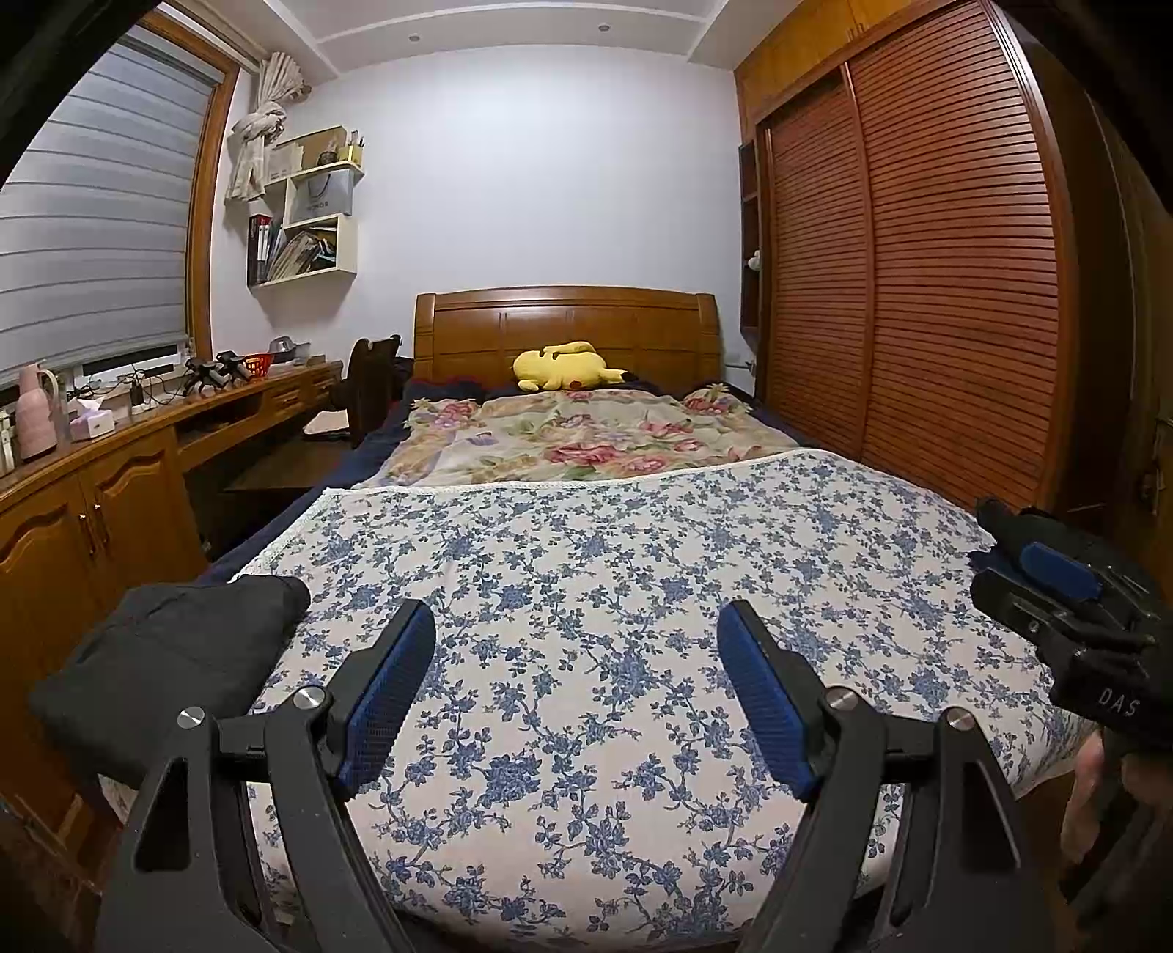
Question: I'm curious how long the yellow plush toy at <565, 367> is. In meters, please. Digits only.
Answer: 0.4

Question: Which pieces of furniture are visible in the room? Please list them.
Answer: Bed, wardrobe, desk with cabinets, chair, wall shelves

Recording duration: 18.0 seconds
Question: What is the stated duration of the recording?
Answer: 18.0 seconds

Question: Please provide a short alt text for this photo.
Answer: Gripper's view of a bedroom with a floral-covered bed

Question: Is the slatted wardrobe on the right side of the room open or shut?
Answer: Shut

